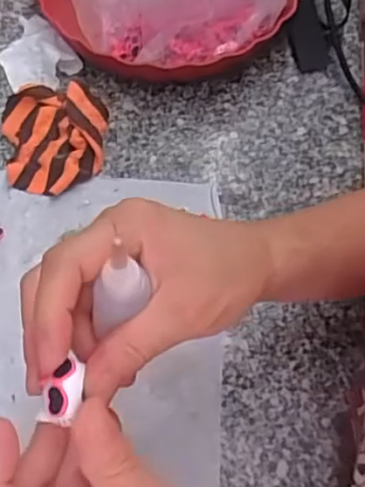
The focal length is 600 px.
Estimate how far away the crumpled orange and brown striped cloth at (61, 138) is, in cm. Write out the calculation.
Edges: (48, 87), (48, 196)
Physical size ~ 9.4 cm
Apparent size = 196 - 87 = 109 px
Distance from the camera = focal length * physical size / apparent size = 600 * 9.4 / 109 = 51.7 cm
